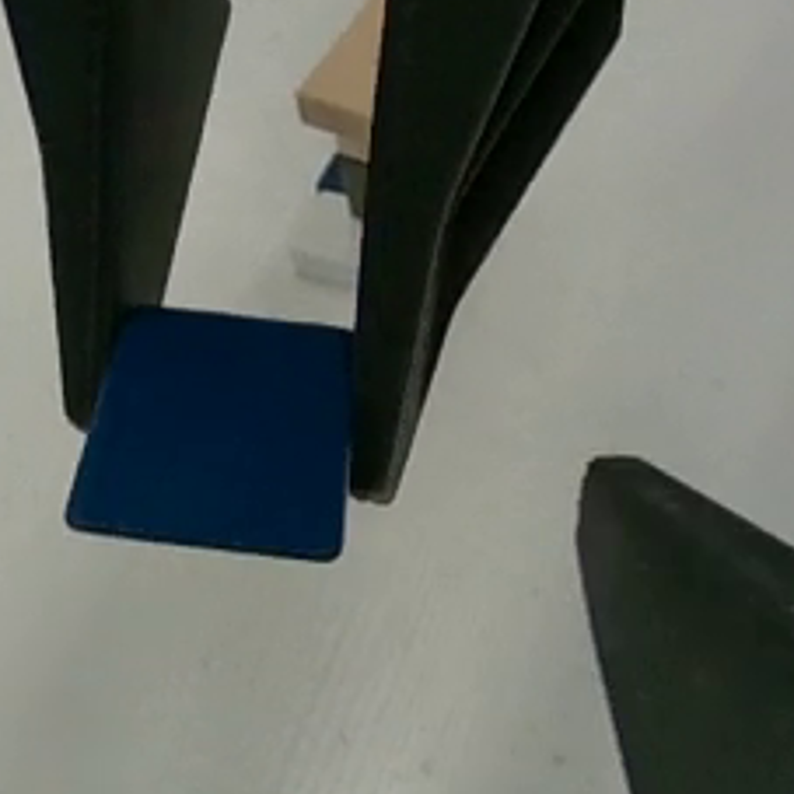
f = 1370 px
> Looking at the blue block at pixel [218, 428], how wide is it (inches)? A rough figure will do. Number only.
1
